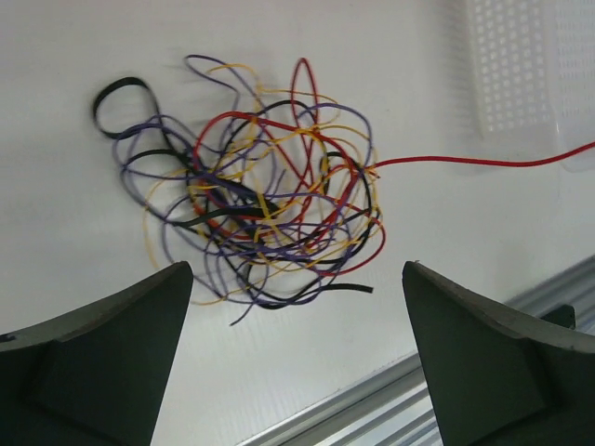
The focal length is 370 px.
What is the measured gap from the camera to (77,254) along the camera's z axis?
250mm

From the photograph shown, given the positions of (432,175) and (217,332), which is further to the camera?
(432,175)

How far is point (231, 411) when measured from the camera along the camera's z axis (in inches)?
12.15

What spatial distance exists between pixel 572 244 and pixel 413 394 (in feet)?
1.11

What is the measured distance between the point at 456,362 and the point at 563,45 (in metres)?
0.57

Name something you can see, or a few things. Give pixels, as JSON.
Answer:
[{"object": "cables", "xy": [271, 209]}]

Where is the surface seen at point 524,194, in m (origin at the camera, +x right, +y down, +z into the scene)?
(0.292, -0.044, 0.469)

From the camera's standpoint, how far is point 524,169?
466mm

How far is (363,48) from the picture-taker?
344mm

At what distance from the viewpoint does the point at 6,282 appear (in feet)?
0.77

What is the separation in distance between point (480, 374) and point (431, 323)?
3.2 centimetres

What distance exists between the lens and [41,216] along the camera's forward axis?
239 millimetres

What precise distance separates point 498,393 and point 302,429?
309 millimetres

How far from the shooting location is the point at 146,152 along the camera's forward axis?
264 mm

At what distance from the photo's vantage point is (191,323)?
0.946 feet

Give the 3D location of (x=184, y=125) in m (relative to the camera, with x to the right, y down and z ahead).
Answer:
(-0.088, -0.078, 0.276)

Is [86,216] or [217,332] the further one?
[217,332]

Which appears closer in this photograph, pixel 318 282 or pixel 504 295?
pixel 318 282
